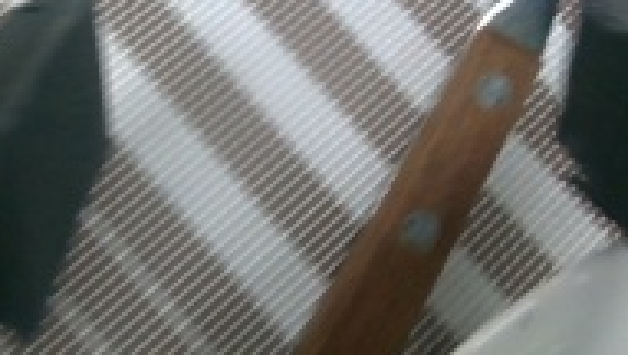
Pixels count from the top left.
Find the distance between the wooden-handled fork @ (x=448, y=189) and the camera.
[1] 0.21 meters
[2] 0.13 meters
[2] 0.13 meters
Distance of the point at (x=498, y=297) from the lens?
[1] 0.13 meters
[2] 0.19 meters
[1] 0.13 meters
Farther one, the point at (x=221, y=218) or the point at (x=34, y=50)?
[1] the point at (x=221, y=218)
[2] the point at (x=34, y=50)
[1] the point at (x=221, y=218)
